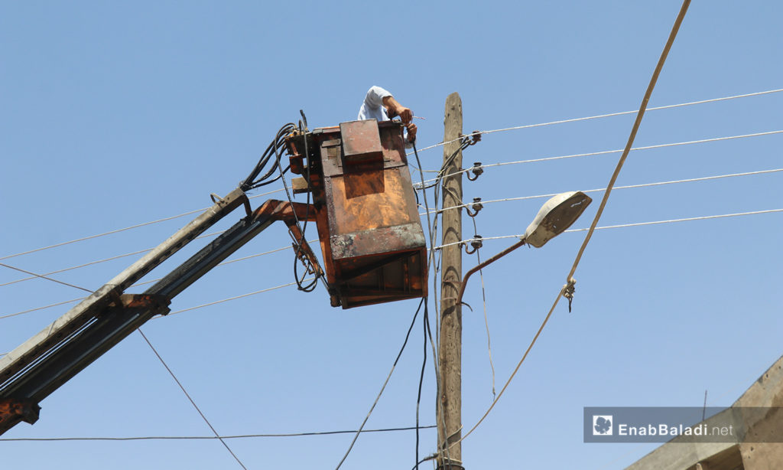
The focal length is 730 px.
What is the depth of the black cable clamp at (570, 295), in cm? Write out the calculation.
Edges: (573, 277), (568, 311)
Actual span ≈ 28.6 cm
Apparent span = √((573 − 568)² + (311 − 277)²) = 34 px
Distance = focal length × actual span / apparent span = 730 × 28.6 / 34 = 614.1 cm
